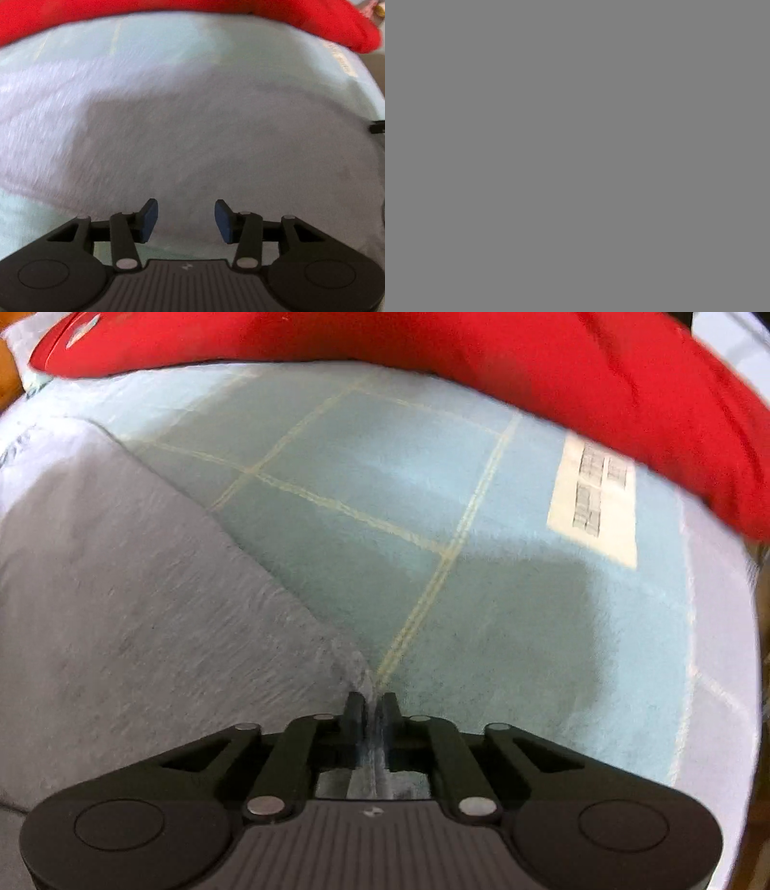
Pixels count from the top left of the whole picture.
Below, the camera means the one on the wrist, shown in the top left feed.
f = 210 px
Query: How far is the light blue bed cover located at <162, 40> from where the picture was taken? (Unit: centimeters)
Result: approximately 30.1 centimeters
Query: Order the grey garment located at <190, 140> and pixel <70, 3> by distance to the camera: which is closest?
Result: the grey garment located at <190, 140>
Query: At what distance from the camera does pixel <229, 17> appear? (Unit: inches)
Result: approximately 14.6 inches
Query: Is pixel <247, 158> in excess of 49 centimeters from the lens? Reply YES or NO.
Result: NO
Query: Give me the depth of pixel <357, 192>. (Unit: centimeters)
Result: approximately 24.2 centimeters
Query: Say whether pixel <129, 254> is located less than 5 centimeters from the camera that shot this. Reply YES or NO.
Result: NO
